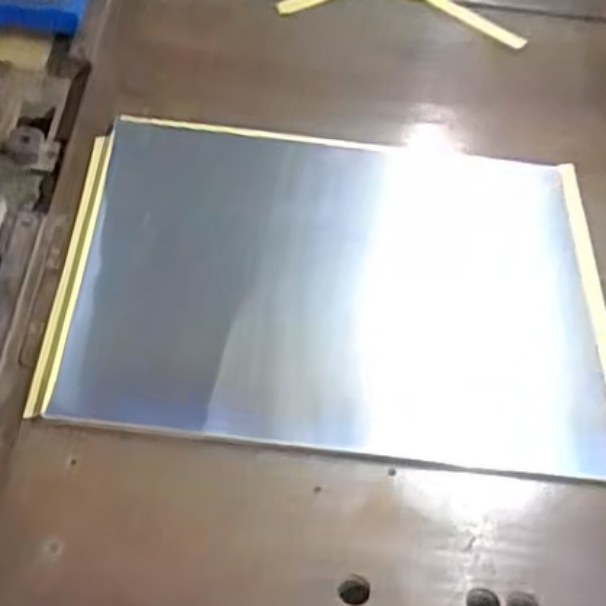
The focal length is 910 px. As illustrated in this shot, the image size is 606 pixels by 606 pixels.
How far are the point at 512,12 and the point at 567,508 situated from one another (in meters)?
0.600

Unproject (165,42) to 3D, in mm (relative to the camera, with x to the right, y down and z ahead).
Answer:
(-143, -270, 958)

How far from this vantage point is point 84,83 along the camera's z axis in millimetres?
897

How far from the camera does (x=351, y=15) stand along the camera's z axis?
0.978m

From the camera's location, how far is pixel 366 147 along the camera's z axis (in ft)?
2.766

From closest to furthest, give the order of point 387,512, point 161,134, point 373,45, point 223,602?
point 223,602 < point 387,512 < point 161,134 < point 373,45

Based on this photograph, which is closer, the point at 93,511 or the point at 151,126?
the point at 93,511

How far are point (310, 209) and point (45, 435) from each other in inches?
12.38

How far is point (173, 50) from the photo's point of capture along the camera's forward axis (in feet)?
3.130

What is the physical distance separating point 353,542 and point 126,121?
0.446m

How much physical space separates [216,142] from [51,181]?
0.152m

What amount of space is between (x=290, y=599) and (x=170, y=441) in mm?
132

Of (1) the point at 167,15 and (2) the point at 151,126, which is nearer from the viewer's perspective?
(2) the point at 151,126

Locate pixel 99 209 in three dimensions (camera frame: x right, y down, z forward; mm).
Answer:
(-177, -81, 789)

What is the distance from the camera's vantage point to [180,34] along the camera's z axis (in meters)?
0.968

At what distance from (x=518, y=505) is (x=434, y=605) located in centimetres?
9.8

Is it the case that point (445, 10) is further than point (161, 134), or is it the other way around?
point (445, 10)

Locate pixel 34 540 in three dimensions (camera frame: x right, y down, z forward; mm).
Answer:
(-166, 146, 545)

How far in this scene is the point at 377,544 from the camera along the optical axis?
0.578 m

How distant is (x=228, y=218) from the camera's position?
793 millimetres

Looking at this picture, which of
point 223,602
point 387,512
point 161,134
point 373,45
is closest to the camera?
point 223,602

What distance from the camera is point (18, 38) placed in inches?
36.01

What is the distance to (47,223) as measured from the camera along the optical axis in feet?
2.441
